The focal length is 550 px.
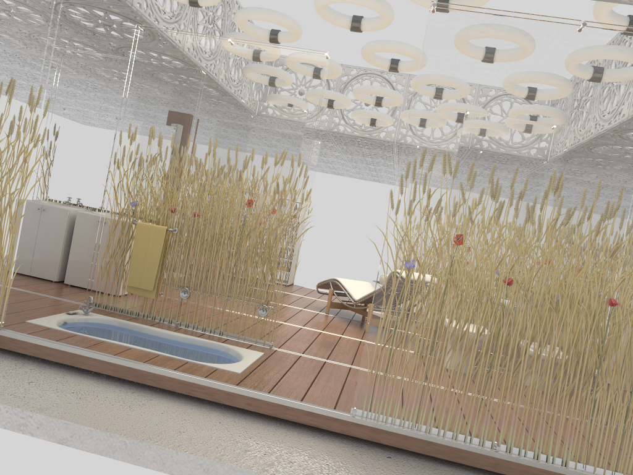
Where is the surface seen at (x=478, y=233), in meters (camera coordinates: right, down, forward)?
(0.97, -0.02, 3.30)

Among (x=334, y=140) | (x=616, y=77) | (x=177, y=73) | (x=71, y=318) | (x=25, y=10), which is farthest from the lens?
(x=334, y=140)

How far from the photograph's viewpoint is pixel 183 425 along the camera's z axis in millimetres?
3198

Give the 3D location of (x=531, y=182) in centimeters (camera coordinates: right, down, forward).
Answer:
(128, -33, 325)

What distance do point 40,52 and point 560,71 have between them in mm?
3371

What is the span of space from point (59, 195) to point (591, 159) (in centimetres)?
562

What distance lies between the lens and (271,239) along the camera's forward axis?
4769 millimetres

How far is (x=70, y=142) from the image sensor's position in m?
6.40

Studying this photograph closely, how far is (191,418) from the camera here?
333cm

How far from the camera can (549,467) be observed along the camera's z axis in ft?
10.6

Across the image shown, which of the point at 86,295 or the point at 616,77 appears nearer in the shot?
the point at 616,77

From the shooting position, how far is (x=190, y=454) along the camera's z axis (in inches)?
112

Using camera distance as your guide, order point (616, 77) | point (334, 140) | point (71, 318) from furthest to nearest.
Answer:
point (334, 140) → point (71, 318) → point (616, 77)

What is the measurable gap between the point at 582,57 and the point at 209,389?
306 centimetres

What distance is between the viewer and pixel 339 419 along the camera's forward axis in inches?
135

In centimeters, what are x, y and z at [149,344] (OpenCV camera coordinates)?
(-132, 84, 433)

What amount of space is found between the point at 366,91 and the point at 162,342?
4.48 m

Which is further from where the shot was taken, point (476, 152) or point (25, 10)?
point (25, 10)

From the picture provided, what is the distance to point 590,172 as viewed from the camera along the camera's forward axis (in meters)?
3.20

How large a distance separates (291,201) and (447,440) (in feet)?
7.63

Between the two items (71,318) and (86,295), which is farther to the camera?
(86,295)

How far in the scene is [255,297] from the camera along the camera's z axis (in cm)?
479

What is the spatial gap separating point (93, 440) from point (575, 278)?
2.86m
